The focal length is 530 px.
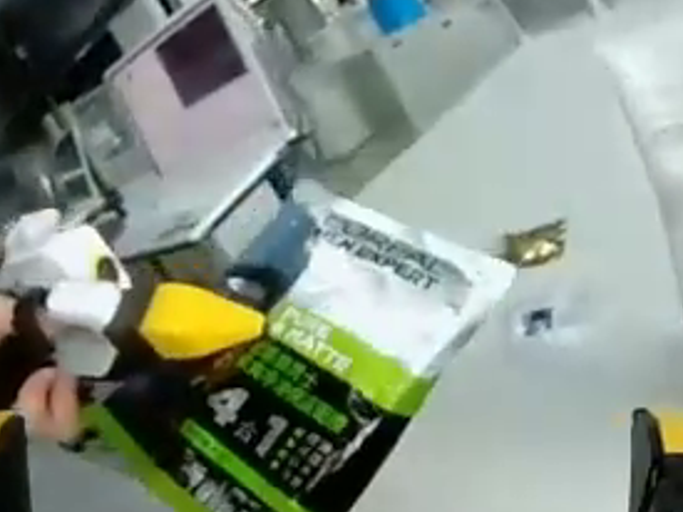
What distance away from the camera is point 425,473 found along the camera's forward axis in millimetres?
300

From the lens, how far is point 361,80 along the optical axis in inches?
139.46

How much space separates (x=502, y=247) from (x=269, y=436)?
1.117 feet

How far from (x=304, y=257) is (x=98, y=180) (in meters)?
1.429

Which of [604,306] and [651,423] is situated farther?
[604,306]

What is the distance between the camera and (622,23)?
856mm

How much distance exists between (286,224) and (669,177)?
0.587 ft

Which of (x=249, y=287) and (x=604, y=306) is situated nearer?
(x=249, y=287)

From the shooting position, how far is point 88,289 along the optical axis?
21.8 centimetres

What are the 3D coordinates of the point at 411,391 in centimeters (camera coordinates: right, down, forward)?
(2.5, 4.9, 18.5)

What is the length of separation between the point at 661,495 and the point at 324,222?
0.615 ft

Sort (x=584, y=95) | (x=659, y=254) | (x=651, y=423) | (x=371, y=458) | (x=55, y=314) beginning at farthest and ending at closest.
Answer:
(x=584, y=95) → (x=659, y=254) → (x=55, y=314) → (x=371, y=458) → (x=651, y=423)

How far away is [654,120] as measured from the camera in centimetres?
19.2

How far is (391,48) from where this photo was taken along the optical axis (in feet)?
9.625

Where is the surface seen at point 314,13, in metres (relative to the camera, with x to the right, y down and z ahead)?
(-0.250, -2.260, 4.559)

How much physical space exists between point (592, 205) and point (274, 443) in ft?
1.246

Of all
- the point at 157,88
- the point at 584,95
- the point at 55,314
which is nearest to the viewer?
the point at 55,314

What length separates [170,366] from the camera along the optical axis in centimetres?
21.2

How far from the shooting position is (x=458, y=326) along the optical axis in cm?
19.7

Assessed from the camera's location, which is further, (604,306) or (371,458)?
(604,306)

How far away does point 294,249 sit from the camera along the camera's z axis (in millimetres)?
235

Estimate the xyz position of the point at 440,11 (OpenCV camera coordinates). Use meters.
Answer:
(0.576, -1.373, 2.717)

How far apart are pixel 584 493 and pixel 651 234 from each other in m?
0.223
